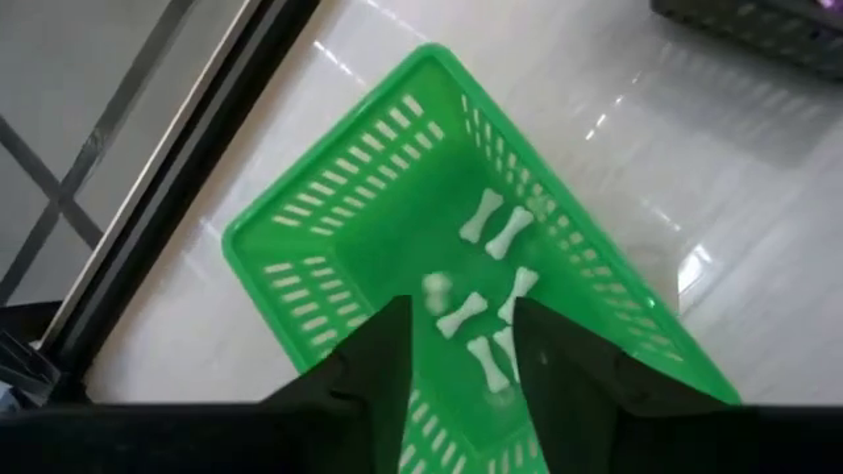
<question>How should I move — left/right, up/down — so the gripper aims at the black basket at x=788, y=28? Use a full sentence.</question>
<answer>The alignment correction needed for the black basket in the end effector's frame is 10.4 cm to the right and 7.3 cm up.</answer>
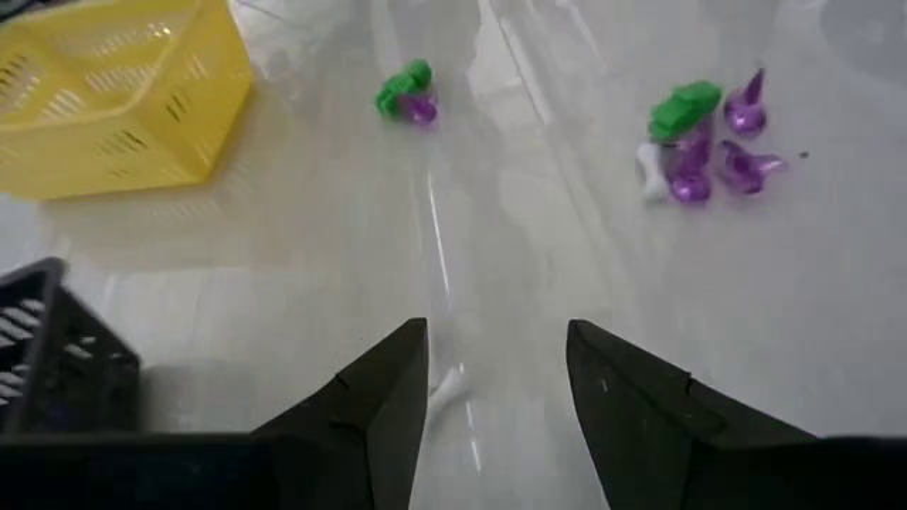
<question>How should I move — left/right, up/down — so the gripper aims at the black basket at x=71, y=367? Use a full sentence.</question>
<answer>The alignment correction needed for the black basket at x=71, y=367 in the end effector's frame is 13.0 cm to the left and 2.4 cm down.</answer>
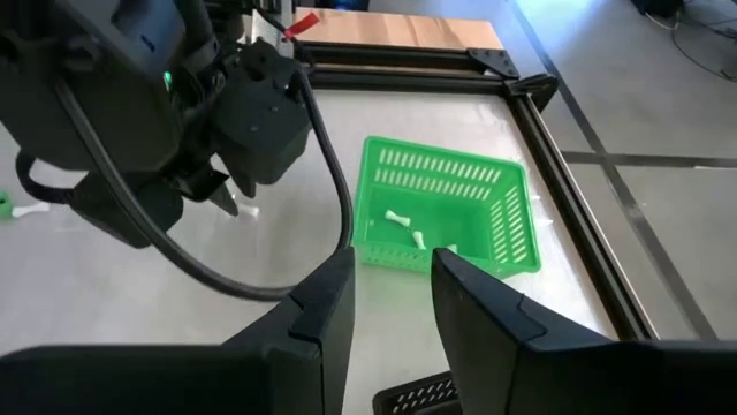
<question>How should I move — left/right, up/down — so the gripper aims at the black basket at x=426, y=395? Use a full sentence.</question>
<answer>The alignment correction needed for the black basket at x=426, y=395 in the end effector's frame is 2.9 cm to the right and 14.7 cm down.</answer>
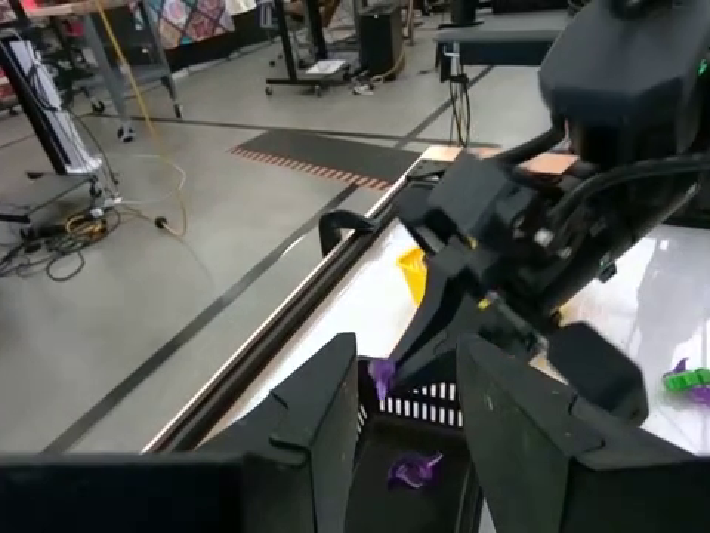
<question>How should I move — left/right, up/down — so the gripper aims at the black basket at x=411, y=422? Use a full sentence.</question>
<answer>The alignment correction needed for the black basket at x=411, y=422 in the end effector's frame is 2.5 cm to the right and 18.1 cm down.</answer>
